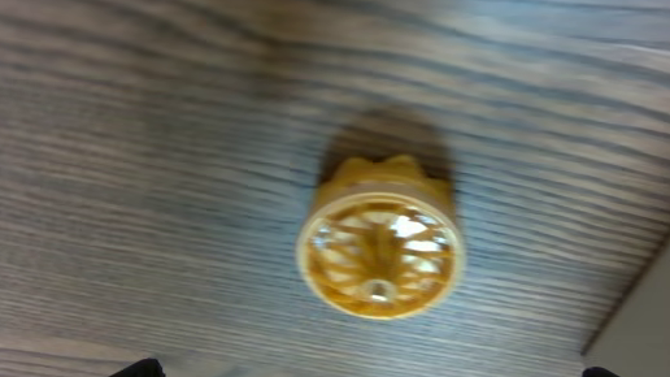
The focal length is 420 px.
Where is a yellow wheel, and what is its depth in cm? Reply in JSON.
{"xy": [379, 242], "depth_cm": 12.4}
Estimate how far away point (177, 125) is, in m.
0.132
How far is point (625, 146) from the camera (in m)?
0.127
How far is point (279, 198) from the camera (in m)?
0.145
